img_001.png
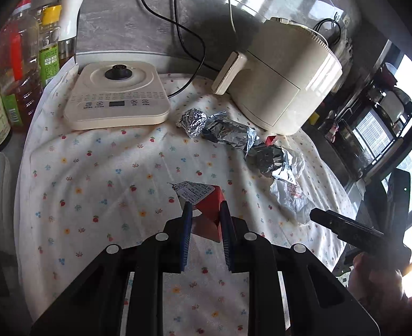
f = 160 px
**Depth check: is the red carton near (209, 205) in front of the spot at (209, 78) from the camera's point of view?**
yep

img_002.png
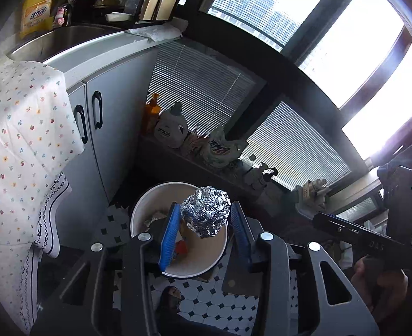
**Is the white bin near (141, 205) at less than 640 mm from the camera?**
yep

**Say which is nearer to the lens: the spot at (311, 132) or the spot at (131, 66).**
spot at (131, 66)

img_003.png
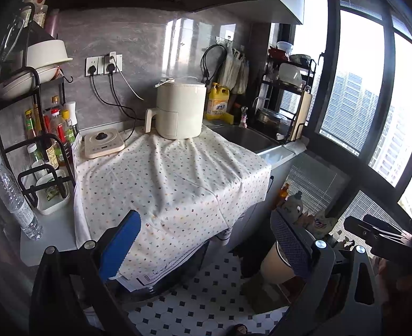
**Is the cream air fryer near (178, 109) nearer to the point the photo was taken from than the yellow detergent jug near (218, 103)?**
yep

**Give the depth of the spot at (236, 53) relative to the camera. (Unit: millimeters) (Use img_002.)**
520

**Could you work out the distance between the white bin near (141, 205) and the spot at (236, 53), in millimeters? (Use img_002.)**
626

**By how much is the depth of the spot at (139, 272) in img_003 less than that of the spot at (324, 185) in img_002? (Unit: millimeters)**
534

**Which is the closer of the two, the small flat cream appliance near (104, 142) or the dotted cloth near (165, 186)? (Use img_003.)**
dotted cloth

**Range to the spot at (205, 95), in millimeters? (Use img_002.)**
709

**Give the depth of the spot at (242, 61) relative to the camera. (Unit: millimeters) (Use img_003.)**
892

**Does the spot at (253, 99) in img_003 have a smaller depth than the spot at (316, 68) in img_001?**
nope

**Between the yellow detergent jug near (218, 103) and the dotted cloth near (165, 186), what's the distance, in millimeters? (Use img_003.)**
715

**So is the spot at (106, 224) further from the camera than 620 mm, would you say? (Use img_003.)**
nope

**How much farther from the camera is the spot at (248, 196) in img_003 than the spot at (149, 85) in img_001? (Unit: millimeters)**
354

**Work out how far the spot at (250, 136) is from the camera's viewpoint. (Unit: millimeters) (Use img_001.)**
242

